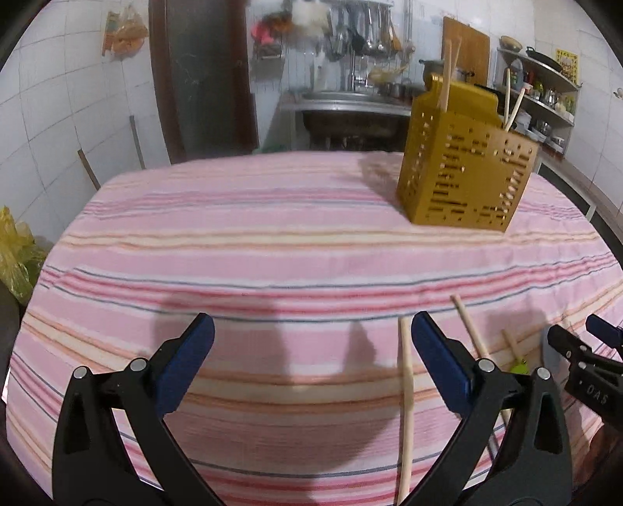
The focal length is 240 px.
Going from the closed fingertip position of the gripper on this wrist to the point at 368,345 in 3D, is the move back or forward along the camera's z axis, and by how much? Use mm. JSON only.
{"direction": "forward", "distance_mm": 20}

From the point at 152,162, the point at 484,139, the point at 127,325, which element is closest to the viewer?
the point at 127,325

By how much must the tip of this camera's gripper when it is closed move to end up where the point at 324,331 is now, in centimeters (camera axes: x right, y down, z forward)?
(1.0, 2.3, 2.8)

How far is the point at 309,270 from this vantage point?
0.198 meters

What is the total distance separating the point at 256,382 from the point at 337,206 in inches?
7.78

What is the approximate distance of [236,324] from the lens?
0.160 metres

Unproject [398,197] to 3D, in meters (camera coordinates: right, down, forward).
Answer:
(0.109, -0.063, 0.284)

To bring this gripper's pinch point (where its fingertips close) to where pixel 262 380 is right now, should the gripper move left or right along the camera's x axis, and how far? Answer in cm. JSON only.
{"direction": "left", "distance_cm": 3.0}

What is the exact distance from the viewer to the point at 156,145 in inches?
51.83

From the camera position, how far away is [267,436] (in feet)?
0.345

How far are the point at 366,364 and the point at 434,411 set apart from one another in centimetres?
5.9

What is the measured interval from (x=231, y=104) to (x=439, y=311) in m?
1.542

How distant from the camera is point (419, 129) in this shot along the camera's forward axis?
216 millimetres

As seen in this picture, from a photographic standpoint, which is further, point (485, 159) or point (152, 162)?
point (152, 162)

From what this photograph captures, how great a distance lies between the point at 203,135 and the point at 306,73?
0.768 metres

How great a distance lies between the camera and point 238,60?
1.040m

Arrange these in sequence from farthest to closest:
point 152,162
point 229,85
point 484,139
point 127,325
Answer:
point 152,162 → point 229,85 → point 484,139 → point 127,325

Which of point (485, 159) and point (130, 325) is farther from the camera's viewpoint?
point (485, 159)

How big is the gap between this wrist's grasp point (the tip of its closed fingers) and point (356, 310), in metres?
0.053

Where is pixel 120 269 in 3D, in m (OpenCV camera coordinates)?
(-0.196, 0.022, 0.190)

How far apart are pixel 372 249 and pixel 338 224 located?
46 millimetres

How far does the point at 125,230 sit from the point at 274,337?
0.234m

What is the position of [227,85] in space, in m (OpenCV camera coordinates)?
(-0.509, -0.983, 1.145)

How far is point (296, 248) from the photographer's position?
0.708 feet

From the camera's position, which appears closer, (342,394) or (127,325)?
(342,394)

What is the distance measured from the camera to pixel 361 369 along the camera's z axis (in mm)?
138

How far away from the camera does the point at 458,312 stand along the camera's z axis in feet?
0.537
